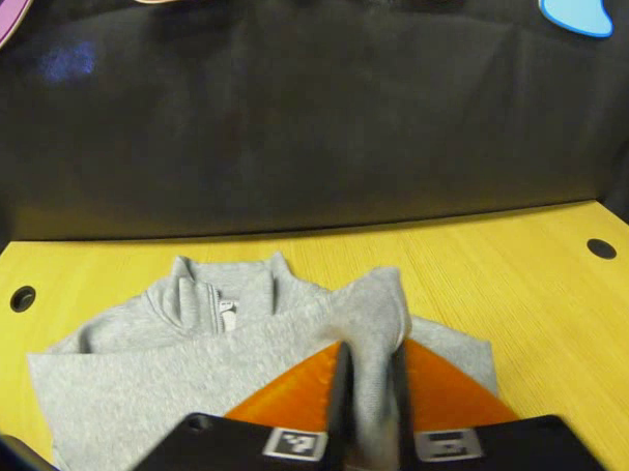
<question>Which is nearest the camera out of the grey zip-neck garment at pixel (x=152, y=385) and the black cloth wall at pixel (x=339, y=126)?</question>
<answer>grey zip-neck garment</answer>
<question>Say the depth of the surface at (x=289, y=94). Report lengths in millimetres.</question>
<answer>317</answer>
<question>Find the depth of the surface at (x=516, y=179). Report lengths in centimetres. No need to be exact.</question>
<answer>40</answer>
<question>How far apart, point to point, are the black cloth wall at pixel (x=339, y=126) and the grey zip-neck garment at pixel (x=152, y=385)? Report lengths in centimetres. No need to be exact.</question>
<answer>34</answer>
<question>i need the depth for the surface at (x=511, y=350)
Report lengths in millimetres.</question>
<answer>262</answer>
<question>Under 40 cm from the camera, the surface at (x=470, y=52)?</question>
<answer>yep</answer>
